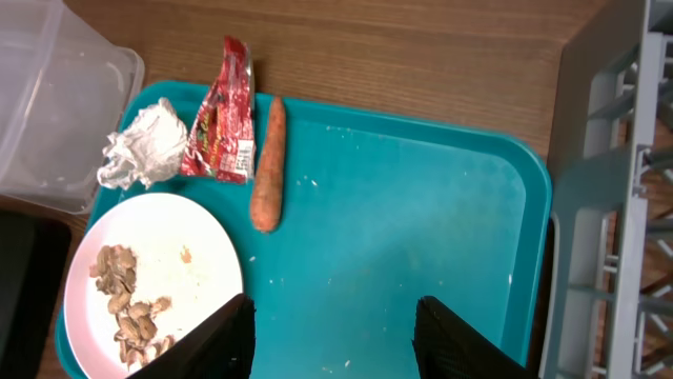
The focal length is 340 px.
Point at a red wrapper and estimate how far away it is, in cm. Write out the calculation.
Position in the image: (218, 157)
Edges: (215, 178), (237, 40)
Apparent size = sqrt((237 - 215)^2 + (178 - 40)^2) = 140 px
Physical size ≈ 12.9 cm
Distance from the camera = focal length * physical size / apparent size = 340 * 12.9 / 140 = 31.3 cm
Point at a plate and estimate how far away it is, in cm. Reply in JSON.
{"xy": [158, 224], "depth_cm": 33.4}
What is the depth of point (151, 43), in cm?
38.9
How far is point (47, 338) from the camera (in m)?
0.346
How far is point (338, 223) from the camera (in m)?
0.308
